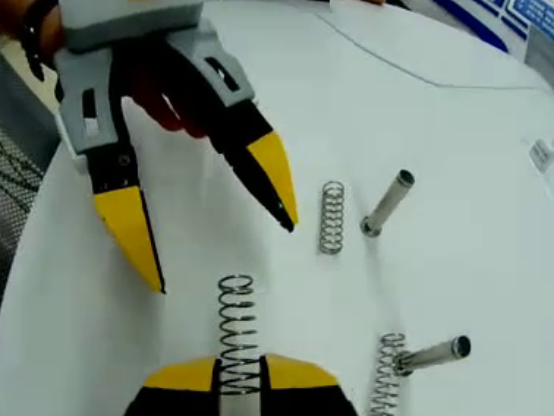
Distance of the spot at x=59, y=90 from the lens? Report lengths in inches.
4.7 inches or so.
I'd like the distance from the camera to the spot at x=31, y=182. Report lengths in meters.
Approximately 0.229 meters.
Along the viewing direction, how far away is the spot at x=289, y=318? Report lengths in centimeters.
17.1 centimeters or so.
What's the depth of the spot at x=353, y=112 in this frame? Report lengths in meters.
The camera is 0.295 meters from the spot at x=353, y=112.
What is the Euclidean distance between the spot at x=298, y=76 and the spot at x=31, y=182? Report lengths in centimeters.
Roughly 29.8 centimeters in a straight line.
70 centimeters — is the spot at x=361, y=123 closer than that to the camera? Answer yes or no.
yes
